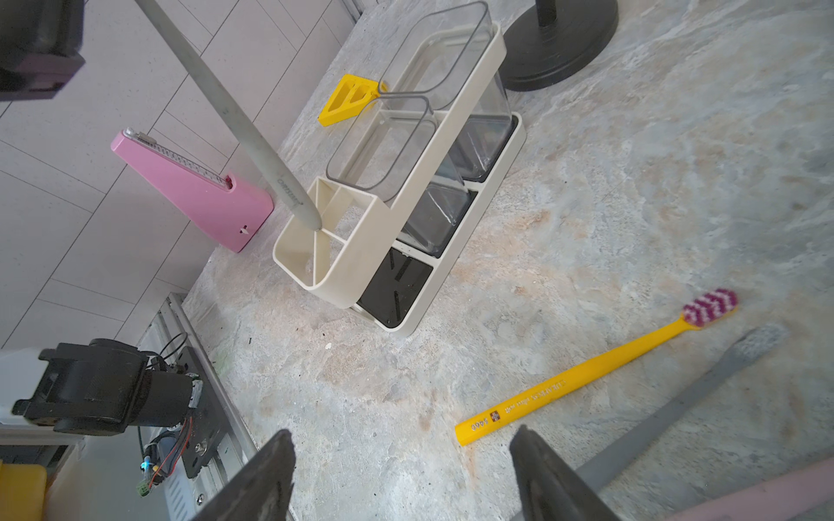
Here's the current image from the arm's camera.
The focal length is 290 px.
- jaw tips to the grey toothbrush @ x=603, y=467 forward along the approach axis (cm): 4.4
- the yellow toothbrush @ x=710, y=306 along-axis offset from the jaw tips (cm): 7.5
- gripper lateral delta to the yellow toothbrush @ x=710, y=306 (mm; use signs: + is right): 166
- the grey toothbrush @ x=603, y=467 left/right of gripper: right
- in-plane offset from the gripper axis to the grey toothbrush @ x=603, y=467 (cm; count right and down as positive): [11.6, 8.1]
